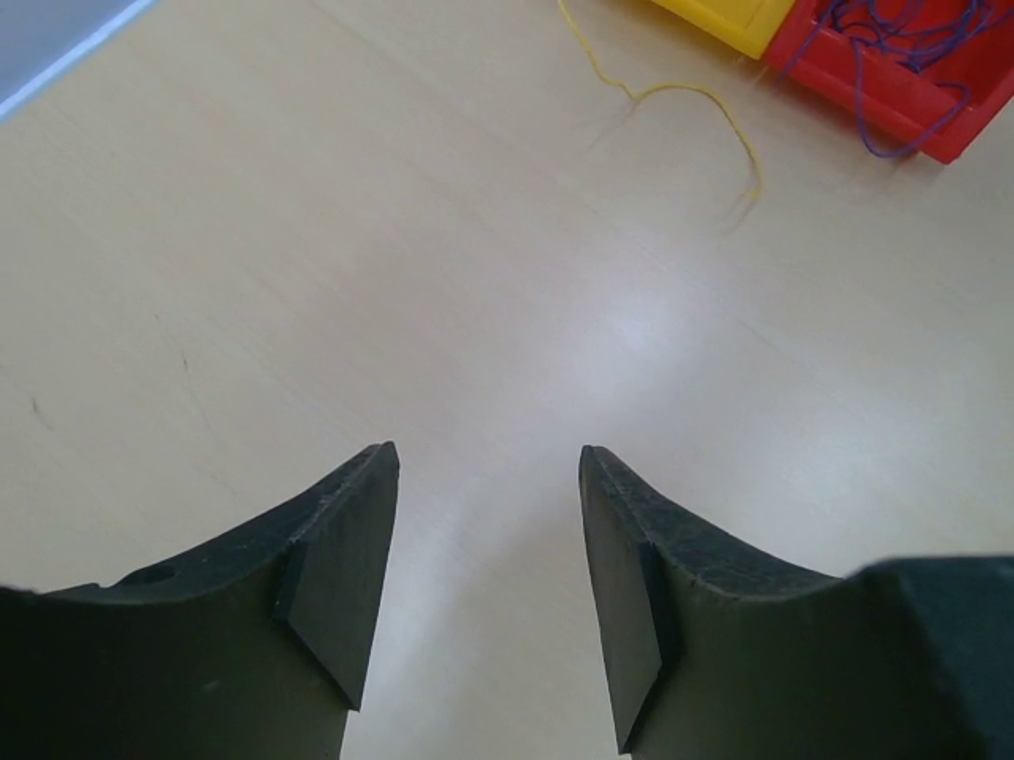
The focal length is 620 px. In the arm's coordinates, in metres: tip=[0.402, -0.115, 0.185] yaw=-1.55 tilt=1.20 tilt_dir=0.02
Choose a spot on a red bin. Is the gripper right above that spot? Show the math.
Red bin: pixel (935, 119)
Going straight down, the gripper lands at: (507, 524)
Gap right in the picture ~ 0.234 m
Gap up in the picture ~ 0.208 m
Picture right, in the arm's axes = (cos(yaw), sin(yaw)) = (cos(-1.55), sin(-1.55)) = (0.021, -1.000)
Picture up, in the arm's axes = (-sin(yaw), cos(yaw)) = (1.000, 0.021)
Move = gap right * picture right + gap up * picture up = 0.234 * (0.021, -1.000) + 0.208 * (1.000, 0.021) = (0.213, -0.230) m
New position = tip + move = (0.402, -0.115) + (0.213, -0.230) = (0.615, -0.345) m
Length of the move = sqrt(0.213**2 + (-0.230)**2) = 0.313 m
Lined up (within 0.02 m)? 0.313 >= 0.02, so no
